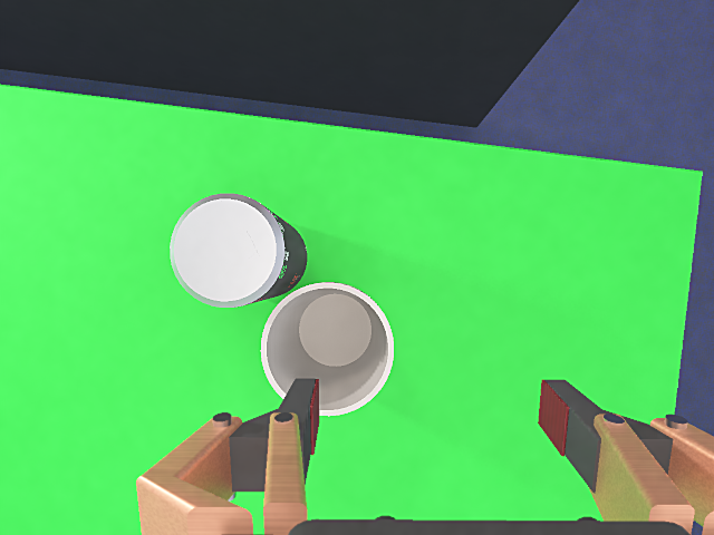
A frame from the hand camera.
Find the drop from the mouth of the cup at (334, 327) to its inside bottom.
0.094 metres
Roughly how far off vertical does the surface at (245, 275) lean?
90 deg
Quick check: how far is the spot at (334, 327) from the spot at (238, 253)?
0.140 metres
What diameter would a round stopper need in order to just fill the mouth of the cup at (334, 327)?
0.075 metres
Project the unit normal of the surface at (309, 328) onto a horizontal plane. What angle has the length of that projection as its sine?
0 deg
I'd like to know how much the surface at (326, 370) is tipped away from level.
78 deg
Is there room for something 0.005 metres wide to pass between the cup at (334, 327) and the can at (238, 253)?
yes
